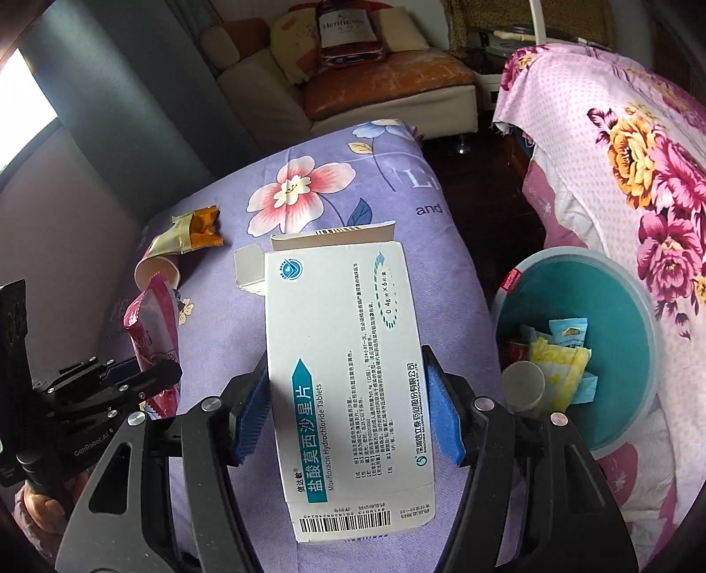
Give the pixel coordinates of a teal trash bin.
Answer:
[587, 339]

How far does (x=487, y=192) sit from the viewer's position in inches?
35.23

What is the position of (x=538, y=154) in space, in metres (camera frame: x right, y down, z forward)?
(0.406, -0.278, 0.427)

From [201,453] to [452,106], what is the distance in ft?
3.54

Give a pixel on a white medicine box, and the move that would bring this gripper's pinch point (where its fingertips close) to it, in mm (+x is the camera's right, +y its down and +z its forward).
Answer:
(344, 366), offset (-2, -7, -33)

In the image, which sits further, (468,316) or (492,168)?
(492,168)

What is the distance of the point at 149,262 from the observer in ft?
0.98

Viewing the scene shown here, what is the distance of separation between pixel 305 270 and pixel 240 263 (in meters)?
0.04

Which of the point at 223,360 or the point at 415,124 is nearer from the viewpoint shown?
the point at 223,360

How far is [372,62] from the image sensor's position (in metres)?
0.82

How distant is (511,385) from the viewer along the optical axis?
22.5 cm

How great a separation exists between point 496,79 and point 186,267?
1.35 metres

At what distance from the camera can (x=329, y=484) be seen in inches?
3.15

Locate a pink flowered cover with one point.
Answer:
(640, 176)

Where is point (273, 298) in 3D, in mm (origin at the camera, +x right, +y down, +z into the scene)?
(-29, 6, 103)

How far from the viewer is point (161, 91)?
40.5 centimetres

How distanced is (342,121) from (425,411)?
964 mm

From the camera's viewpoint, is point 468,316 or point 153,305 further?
point 468,316

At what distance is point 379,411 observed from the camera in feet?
0.30

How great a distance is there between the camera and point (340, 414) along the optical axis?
0.09 metres
